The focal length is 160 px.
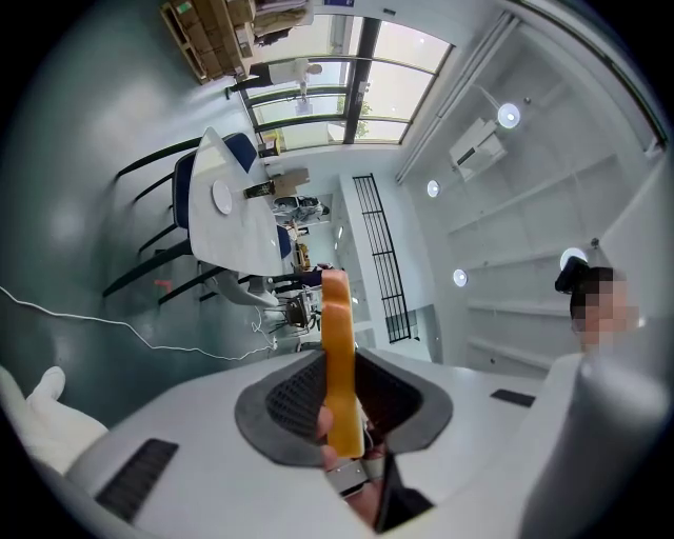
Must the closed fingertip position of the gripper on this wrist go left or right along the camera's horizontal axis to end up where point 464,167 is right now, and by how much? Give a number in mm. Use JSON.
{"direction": "right", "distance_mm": 3038}

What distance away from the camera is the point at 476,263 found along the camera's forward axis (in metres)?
3.253

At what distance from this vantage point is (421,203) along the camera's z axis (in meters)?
4.686

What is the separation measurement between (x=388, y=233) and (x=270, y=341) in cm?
433.7

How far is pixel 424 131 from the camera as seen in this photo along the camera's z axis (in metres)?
2.931

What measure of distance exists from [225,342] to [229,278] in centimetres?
104.5

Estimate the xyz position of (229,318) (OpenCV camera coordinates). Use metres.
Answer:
(-1.170, 0.522, 1.480)

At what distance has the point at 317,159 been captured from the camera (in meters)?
3.972

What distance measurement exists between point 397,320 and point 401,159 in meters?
5.028

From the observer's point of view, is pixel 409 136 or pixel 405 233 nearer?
pixel 409 136

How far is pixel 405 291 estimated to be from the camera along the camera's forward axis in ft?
15.540

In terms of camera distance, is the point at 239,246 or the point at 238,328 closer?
the point at 239,246

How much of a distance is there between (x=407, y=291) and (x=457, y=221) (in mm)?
2493

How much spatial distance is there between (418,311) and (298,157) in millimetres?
5863

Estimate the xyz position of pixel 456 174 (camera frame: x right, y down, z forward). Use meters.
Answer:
(2.987, -2.423, 3.112)

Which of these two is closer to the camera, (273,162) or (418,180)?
(273,162)

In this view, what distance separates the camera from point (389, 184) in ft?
16.641

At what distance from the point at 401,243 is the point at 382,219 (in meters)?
0.987

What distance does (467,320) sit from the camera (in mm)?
3734

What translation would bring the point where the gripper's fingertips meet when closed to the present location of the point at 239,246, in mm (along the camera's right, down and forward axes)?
(-449, -157, 535)

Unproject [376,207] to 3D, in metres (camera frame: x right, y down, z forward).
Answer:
(1.246, -2.019, 4.899)

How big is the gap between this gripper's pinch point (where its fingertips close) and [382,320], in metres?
4.830

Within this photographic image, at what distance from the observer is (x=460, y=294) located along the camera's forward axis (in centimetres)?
389.7

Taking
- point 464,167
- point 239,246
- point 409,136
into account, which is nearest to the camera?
point 239,246

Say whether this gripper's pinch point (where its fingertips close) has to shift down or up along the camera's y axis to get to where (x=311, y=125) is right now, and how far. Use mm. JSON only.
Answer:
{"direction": "up", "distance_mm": 3645}

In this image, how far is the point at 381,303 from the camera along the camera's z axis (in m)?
4.586

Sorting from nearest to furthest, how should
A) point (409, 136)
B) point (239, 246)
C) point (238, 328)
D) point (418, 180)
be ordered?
point (239, 246) < point (238, 328) < point (409, 136) < point (418, 180)
